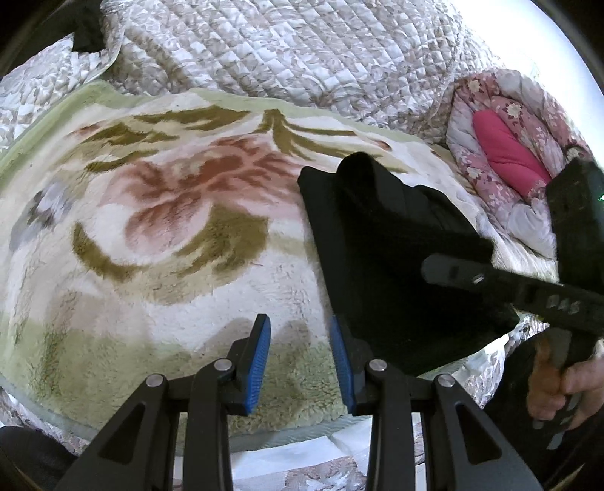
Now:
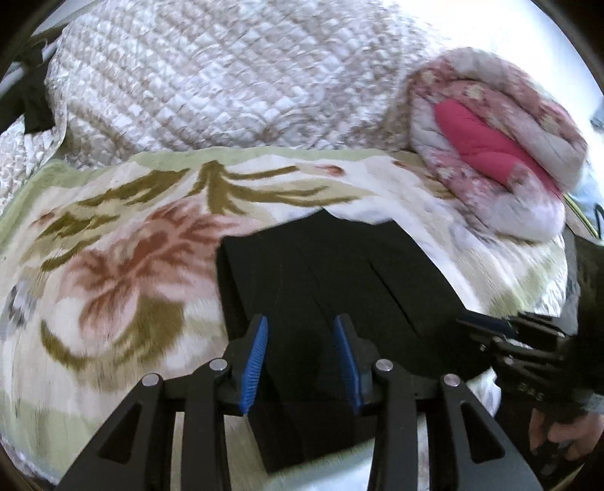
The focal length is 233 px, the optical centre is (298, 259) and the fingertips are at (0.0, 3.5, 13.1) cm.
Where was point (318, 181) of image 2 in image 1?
[373, 149]
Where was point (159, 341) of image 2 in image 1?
[240, 252]
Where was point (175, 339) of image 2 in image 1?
[258, 252]
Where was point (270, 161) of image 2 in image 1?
[329, 122]
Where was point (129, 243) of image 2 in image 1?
[192, 162]
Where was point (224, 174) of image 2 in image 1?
[285, 123]
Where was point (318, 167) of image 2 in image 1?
[369, 138]
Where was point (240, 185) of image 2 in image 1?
[302, 136]
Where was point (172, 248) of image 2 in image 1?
[248, 171]
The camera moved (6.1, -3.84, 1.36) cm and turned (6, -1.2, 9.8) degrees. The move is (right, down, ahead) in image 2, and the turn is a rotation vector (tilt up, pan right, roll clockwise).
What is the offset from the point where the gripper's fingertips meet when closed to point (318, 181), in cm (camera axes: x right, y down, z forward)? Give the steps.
Same point in image 1: (373, 149)
Lens distortion: too large to triangulate
Depth by eye ≈ 28.5 cm
Right of the camera ≈ 2.5 cm
Down from the camera ≈ -9.9 cm
From the fingertips = (right, down, depth) − fingertips = (2.5, -9.9, 28.5) − (0.0, 3.5, 13.1) = (2.5, -13.4, 15.4) cm
Between the fingers? no
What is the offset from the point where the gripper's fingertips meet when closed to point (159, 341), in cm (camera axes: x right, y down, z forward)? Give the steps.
Same point in image 1: (240, 252)
Lens distortion: too large to triangulate
Depth by eye ≈ 12.9 cm
Right of the camera ≈ -9.3 cm
Down from the camera ≈ 5.5 cm
From the fingertips = (right, down, depth) − fingertips = (-9.3, 5.5, 12.9) − (0.0, 3.5, 13.1) = (-9.3, 2.0, -0.2) cm
Between the fingers? no
